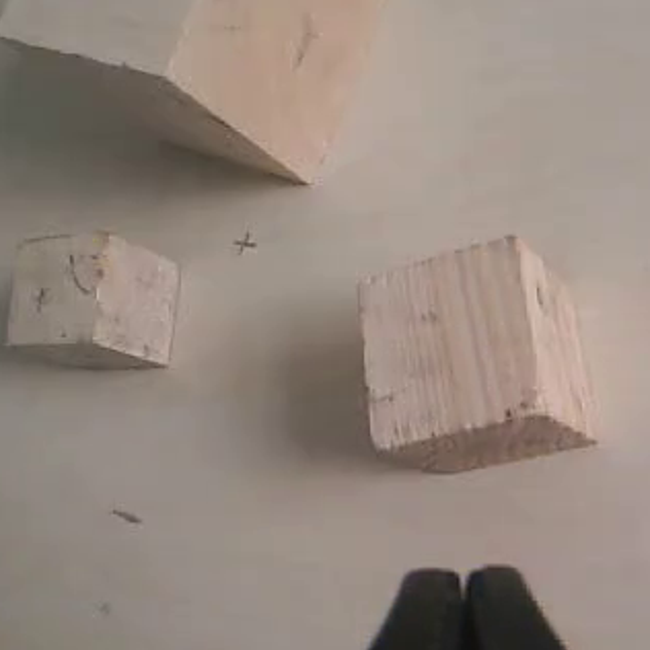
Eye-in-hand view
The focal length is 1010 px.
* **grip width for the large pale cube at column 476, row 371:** 6.5 centimetres
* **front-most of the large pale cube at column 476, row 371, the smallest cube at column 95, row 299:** the large pale cube
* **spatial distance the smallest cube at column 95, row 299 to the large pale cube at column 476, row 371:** 15.0 centimetres
